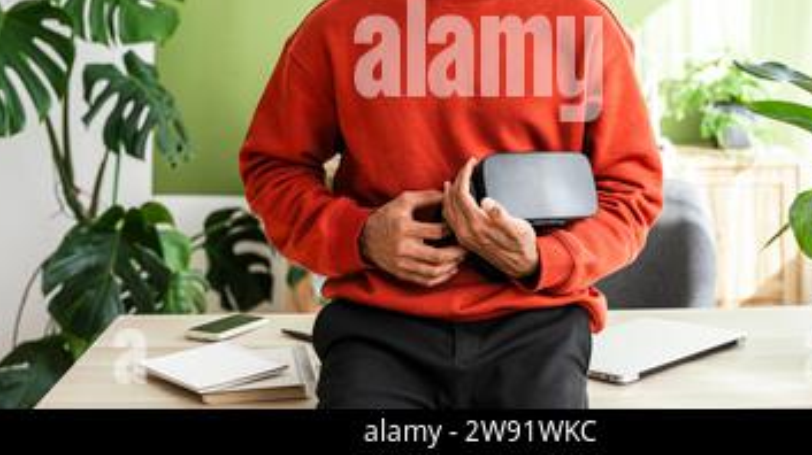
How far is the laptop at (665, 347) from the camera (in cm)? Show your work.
Endpoints: (591, 379), (730, 329)
Real size ≈ 21.5 cm
Size in the image = √((730 − 591)² + (379 − 329)²) = 148 px
Focal length ≈ 1230 px
Distance = focal length × real size ÷ size in the image = 1230 × 21.5 ÷ 148 = 178.7 cm
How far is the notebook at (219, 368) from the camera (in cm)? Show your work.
Endpoints: (146, 375), (314, 369)
Real size ≈ 22.8 cm
Size in the image = √((314 − 146)² + (375 − 369)²) = 168 px
Distance = focal length × real size ÷ size in the image = 1230 × 22.8 ÷ 168 = 166.9 cm
